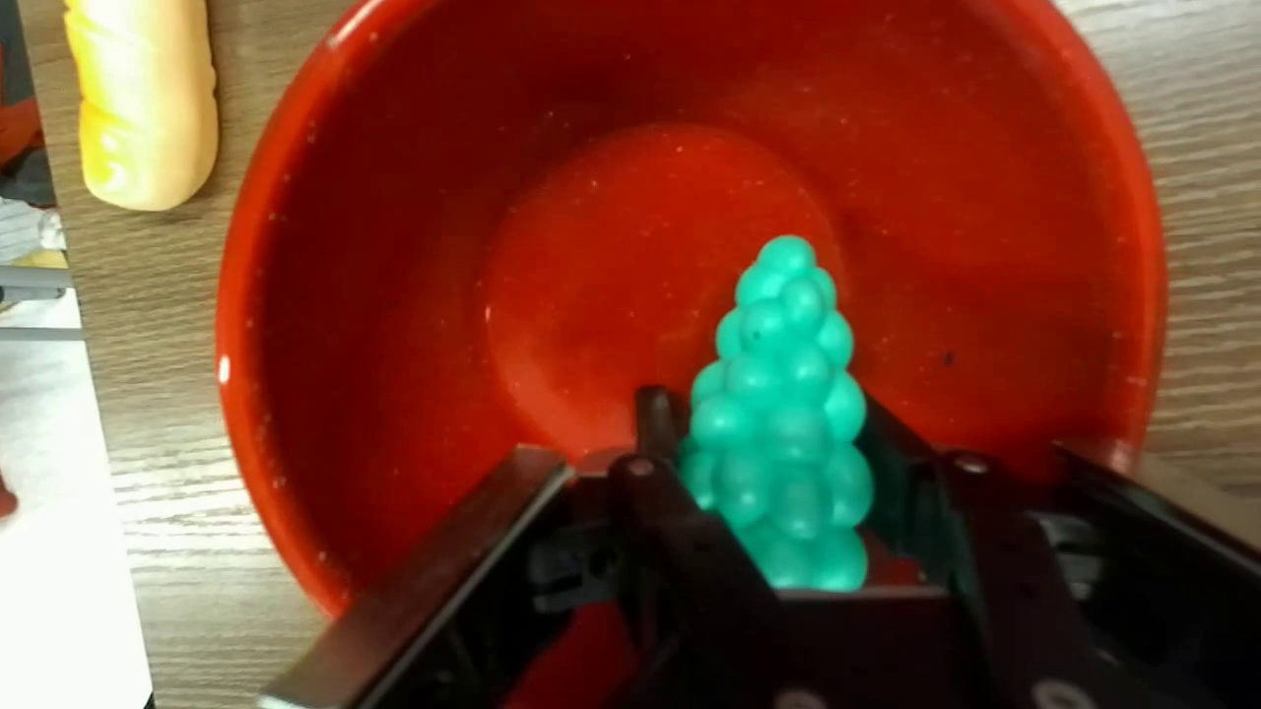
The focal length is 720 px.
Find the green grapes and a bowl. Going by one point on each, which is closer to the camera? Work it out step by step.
Green grapes: pixel (789, 413), depth ≈ 14.5 cm
Bowl: pixel (630, 226), depth ≈ 18.5 cm
Comparison: 14.5 < 18.5
Closer to the camera: green grapes
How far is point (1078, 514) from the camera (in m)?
0.12
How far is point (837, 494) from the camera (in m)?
0.14
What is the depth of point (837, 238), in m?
0.18
